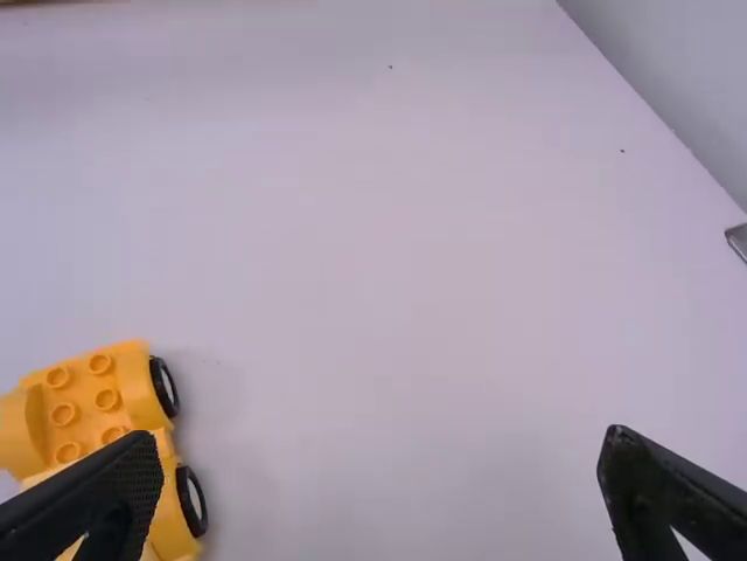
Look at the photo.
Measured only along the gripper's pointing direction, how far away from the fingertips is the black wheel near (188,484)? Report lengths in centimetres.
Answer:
I'd say 5.2 centimetres.
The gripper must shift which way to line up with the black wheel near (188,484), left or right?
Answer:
Left.
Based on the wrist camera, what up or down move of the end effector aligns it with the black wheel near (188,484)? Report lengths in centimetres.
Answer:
You need 7.0 centimetres down.
